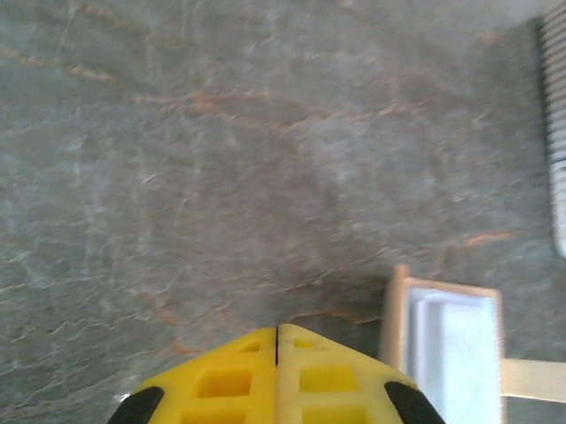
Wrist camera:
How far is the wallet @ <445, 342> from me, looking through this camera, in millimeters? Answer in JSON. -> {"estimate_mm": 190}
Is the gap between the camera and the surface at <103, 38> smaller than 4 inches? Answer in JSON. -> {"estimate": false}
